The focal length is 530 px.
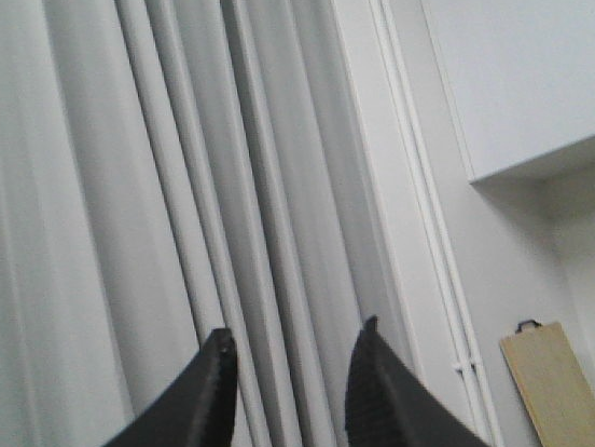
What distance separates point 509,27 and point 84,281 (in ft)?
3.349

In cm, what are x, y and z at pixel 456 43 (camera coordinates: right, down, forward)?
(37.7, -42.6, 126.6)

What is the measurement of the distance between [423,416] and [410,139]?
109.0 cm

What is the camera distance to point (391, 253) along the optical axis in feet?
3.332

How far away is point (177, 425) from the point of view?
2.96 inches

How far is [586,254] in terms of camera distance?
1356 mm

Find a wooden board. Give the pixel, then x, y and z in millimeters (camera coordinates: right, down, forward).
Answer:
[559,394], at (590, 384, 1216)

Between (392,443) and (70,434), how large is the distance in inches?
25.42

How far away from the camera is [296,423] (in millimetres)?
848

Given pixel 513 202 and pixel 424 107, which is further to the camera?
pixel 513 202

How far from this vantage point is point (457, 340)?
109.3cm

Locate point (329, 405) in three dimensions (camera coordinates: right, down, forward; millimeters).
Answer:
(52, 299, 883)

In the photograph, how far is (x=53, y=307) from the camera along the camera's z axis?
639 mm

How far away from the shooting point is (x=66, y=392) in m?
0.627

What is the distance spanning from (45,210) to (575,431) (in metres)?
1.186

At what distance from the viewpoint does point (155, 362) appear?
2.286ft

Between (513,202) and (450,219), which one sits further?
(513,202)

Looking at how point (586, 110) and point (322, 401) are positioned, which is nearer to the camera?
point (322, 401)
